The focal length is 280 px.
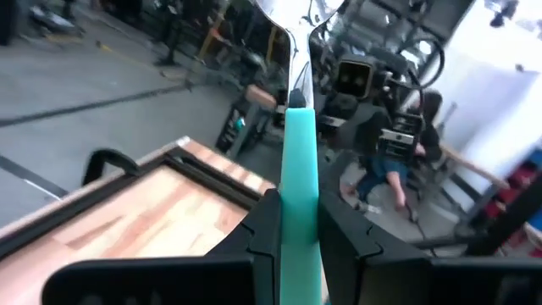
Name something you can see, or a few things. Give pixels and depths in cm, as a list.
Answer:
- turquoise-handled spoon (301, 161): 10.2 cm

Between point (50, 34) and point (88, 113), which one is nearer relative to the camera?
point (88, 113)

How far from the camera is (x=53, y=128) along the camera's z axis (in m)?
1.859

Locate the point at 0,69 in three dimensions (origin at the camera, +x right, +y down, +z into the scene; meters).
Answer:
(-2.172, -0.684, 2.164)

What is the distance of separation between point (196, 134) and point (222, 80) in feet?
7.470

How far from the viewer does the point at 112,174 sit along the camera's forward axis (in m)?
0.524

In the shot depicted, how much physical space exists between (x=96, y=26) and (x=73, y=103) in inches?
111.53

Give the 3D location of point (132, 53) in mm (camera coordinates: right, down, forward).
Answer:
(-2080, -1493, 4007)

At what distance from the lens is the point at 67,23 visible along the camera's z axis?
3304 millimetres

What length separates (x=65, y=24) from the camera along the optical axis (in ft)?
10.735

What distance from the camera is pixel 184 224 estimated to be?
1.719 ft

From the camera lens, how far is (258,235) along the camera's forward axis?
0.225ft

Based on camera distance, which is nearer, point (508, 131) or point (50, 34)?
point (50, 34)

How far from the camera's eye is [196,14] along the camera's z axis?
13.141ft

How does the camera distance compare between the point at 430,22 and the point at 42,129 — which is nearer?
the point at 42,129

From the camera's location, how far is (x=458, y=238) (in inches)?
23.15

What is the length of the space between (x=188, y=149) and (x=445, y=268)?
2.505ft

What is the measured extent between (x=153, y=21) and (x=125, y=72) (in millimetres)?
1817
